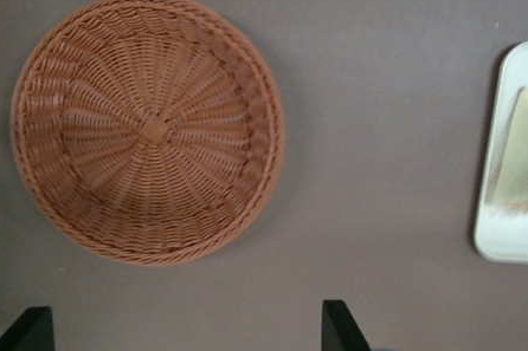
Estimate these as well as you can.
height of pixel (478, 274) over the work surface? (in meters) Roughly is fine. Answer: about 0.00 m
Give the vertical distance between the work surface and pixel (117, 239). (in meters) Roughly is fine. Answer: about 0.04 m
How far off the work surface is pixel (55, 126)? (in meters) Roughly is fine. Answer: about 0.02 m
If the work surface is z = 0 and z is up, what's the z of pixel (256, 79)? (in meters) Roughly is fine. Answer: about 0.05 m
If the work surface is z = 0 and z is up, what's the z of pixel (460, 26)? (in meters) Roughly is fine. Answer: about 0.00 m
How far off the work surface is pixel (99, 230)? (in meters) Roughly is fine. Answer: about 0.04 m
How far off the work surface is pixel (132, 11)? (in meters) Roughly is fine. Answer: about 0.05 m
